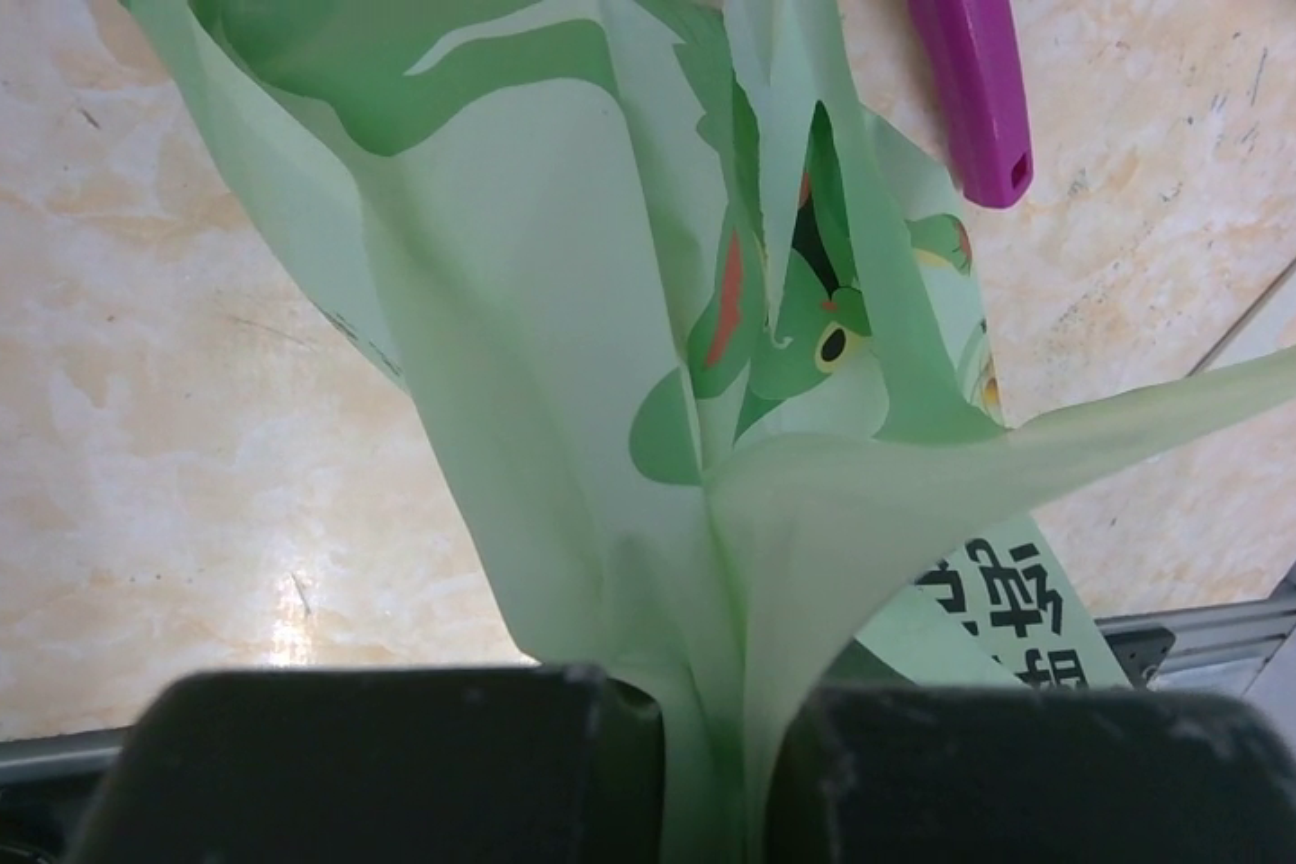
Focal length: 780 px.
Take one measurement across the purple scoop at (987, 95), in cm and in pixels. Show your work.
Physical size ≈ 2.7 cm
Opposite edges: (941, 108), (1023, 87)
Size in the image = √((1023 - 941)² + (108 - 87)²) = 85 px
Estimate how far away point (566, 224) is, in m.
0.14
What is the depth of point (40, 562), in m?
0.24
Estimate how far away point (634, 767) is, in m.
0.04
